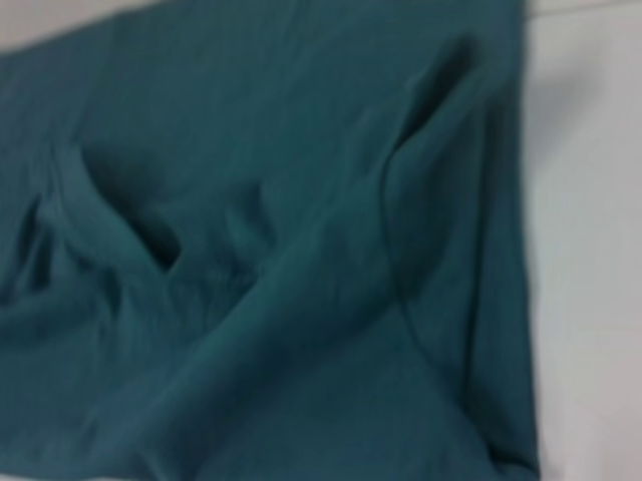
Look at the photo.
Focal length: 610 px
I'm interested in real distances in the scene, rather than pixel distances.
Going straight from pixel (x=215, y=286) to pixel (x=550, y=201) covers 0.184 m.
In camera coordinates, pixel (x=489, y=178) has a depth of 0.310 m.
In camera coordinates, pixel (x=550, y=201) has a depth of 0.290 m.
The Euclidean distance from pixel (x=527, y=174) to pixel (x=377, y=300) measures 0.097 m.
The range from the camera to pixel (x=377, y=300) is 0.296 m.
